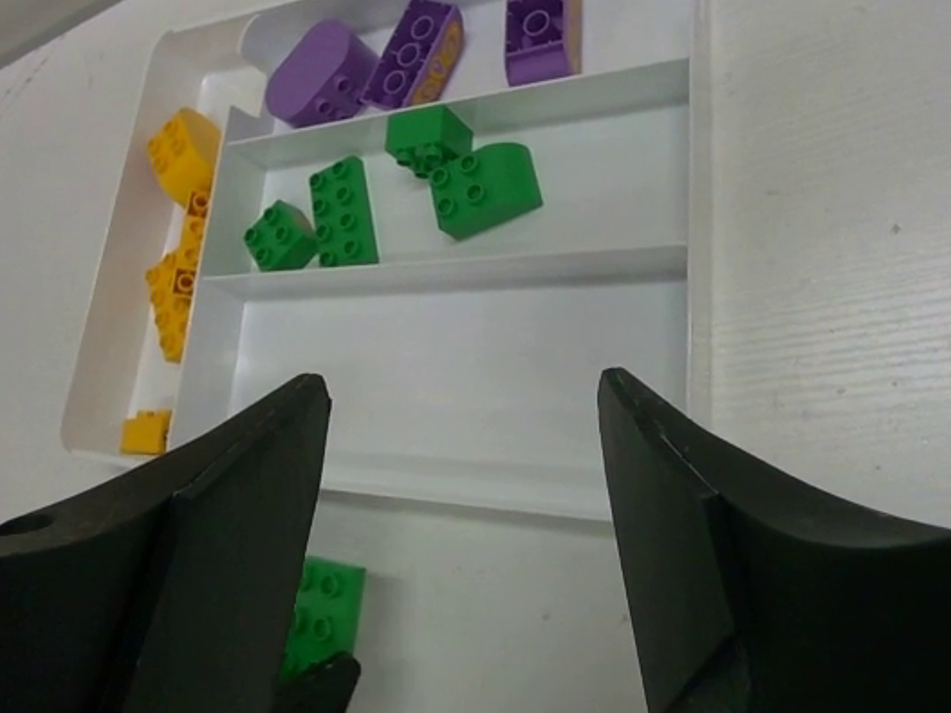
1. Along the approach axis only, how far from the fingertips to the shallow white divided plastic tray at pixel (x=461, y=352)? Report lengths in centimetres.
11.5 centimetres
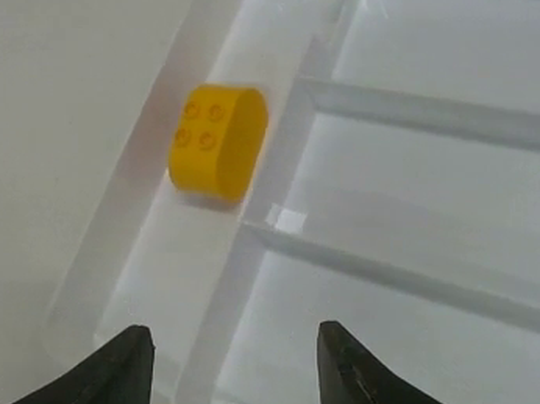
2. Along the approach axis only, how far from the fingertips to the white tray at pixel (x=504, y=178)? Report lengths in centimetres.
13.1 centimetres
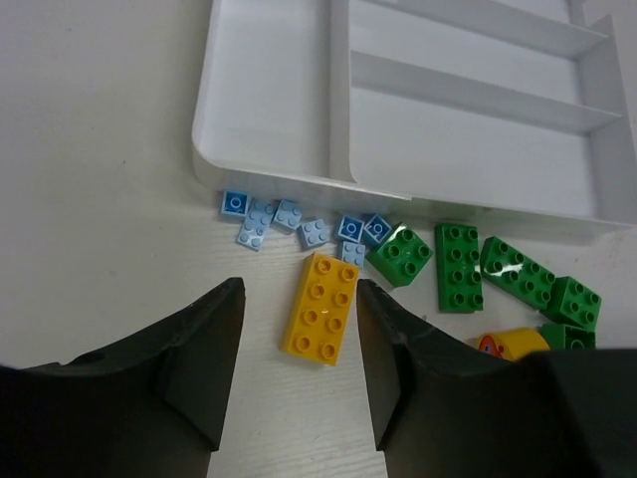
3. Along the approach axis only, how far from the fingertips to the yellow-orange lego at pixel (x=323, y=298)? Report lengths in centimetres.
4.4 centimetres
